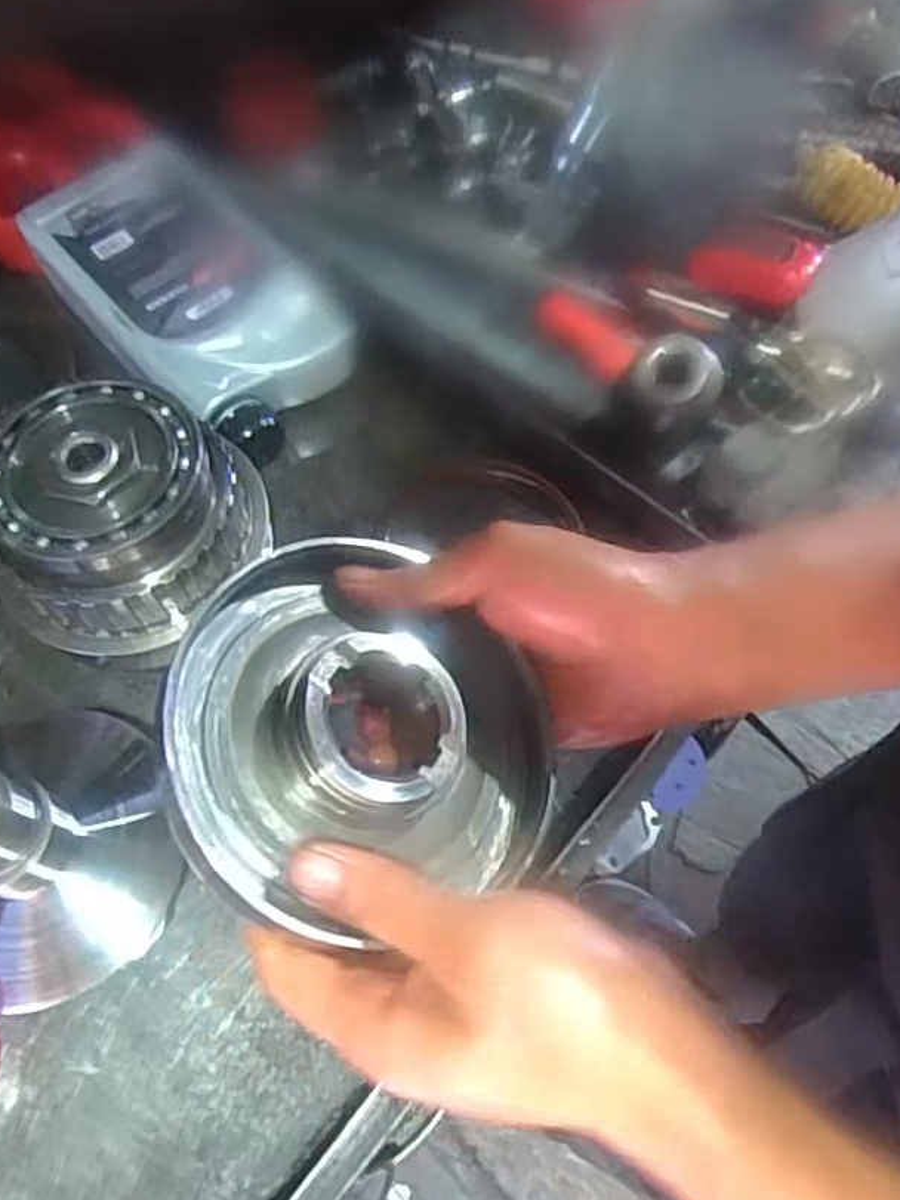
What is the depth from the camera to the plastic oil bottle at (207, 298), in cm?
54.2
